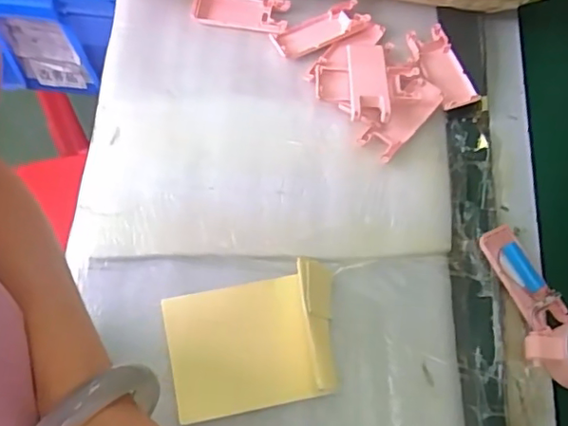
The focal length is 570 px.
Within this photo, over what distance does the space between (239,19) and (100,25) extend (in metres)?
0.246

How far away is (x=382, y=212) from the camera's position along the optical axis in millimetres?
543

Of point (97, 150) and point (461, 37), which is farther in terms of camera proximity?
point (461, 37)

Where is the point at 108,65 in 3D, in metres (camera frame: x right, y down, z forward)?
(-0.184, -0.155, 0.609)

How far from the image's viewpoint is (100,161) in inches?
22.10

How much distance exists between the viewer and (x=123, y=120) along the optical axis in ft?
1.887

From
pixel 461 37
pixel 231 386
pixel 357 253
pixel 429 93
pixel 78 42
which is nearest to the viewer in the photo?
pixel 231 386

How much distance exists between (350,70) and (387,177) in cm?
11.7

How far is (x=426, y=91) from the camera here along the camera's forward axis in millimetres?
587

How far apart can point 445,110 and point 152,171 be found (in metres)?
0.303

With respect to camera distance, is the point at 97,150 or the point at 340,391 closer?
the point at 340,391

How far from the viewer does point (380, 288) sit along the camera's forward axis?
51.8cm

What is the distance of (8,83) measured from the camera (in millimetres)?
905

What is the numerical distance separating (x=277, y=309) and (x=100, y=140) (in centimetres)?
24.8

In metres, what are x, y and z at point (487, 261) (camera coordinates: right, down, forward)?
(0.190, 0.045, 0.526)

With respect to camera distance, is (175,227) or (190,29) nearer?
(175,227)

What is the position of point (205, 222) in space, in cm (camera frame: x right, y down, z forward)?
(-7.4, 0.9, 53.5)

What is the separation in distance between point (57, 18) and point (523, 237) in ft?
2.080

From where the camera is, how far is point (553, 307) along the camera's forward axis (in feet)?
1.645

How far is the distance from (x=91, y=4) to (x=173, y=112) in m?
0.257

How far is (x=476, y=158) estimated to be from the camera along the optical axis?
580mm

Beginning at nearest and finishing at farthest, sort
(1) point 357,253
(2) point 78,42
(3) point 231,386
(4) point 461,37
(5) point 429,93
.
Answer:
(3) point 231,386
(1) point 357,253
(5) point 429,93
(4) point 461,37
(2) point 78,42

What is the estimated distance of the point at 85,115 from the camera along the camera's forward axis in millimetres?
1316
